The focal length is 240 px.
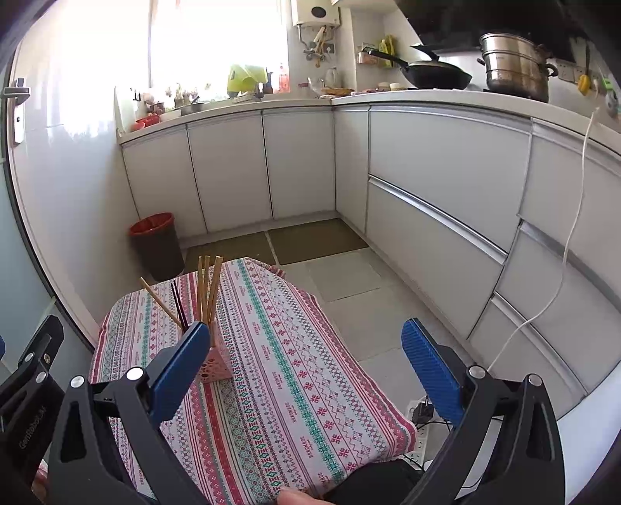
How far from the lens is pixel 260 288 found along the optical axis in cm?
63.6

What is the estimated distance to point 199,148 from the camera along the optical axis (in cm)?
107.5

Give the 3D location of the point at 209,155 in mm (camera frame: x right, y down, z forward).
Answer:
(-514, -539, 1113)

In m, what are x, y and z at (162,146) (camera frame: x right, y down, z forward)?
(-0.757, -0.582, 0.998)

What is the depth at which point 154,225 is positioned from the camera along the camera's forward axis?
112.6 cm

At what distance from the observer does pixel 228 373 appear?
1.310 feet

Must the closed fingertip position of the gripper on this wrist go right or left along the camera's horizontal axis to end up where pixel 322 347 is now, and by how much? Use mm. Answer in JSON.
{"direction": "right", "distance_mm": 32}

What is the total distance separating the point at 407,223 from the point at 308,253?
0.57 m

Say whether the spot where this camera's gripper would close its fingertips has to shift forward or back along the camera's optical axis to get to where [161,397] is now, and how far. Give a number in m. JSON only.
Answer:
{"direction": "back", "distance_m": 0.067}

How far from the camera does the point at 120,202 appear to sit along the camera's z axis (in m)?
0.92

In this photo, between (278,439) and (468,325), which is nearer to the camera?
(278,439)

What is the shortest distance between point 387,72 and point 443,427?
6.404 feet

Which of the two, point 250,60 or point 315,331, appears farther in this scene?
point 250,60

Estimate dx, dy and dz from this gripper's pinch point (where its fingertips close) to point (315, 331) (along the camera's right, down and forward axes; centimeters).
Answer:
(1.9, 12.5, 37.4)

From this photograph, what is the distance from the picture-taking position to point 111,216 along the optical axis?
82.7cm

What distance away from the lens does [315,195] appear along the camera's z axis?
4.689 ft

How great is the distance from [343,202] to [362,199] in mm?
232

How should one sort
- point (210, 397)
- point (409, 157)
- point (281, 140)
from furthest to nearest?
point (281, 140) > point (409, 157) > point (210, 397)

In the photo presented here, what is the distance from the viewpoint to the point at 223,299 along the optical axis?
60.2 centimetres

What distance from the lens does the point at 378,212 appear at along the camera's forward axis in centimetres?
103.2

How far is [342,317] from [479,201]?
24.36 inches

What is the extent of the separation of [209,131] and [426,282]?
1225 millimetres

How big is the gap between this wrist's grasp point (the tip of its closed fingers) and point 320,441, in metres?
0.31

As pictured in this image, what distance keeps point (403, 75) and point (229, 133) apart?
1168 mm

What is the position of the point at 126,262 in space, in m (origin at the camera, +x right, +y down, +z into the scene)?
(-0.878, 0.028, 0.925)

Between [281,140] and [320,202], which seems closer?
[281,140]

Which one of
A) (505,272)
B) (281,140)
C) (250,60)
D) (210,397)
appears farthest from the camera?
(250,60)
